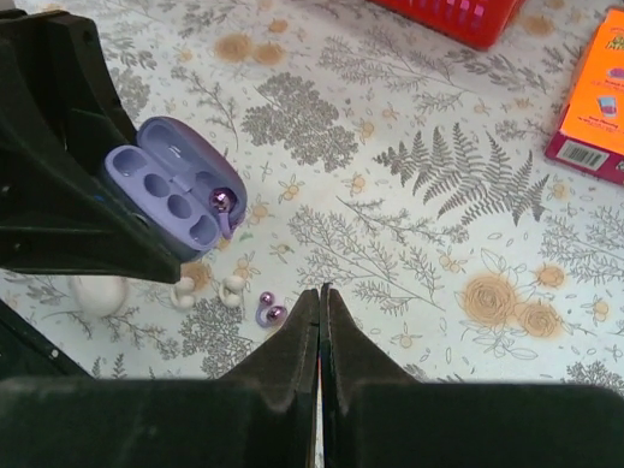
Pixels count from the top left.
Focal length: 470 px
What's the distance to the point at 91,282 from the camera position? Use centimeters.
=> 40 centimeters.
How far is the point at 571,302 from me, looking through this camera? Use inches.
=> 15 inches.
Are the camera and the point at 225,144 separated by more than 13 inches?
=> Yep.
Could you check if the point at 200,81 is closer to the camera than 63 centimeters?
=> Yep.
